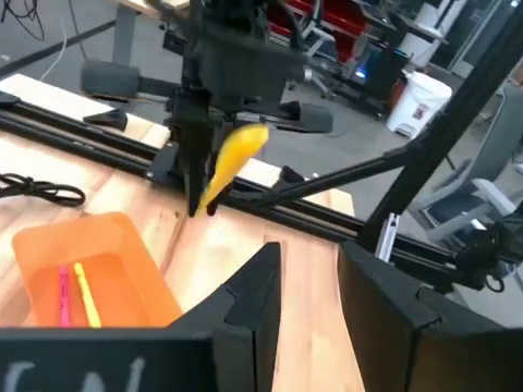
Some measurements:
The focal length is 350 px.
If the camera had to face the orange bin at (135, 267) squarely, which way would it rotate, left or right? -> Left.
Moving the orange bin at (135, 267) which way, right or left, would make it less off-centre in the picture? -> Right.
